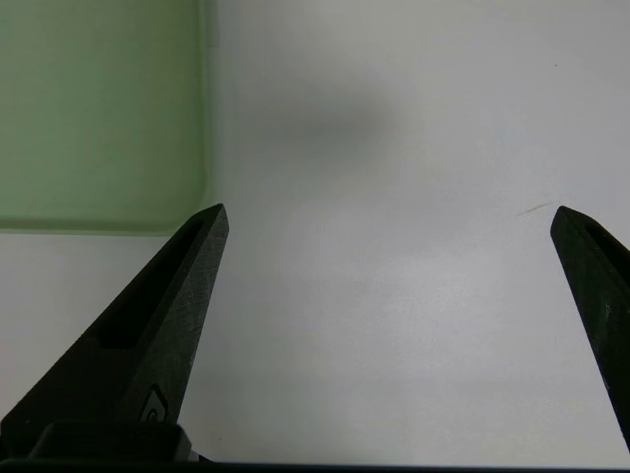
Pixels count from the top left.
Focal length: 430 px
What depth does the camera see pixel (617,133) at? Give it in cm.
24.5 cm

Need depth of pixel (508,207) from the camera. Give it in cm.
25.6 cm

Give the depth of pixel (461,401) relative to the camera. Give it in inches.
11.1 in

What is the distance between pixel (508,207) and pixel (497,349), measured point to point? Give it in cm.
9.5 cm

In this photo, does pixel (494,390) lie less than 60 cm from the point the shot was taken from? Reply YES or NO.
YES

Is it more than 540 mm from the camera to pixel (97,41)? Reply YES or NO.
NO

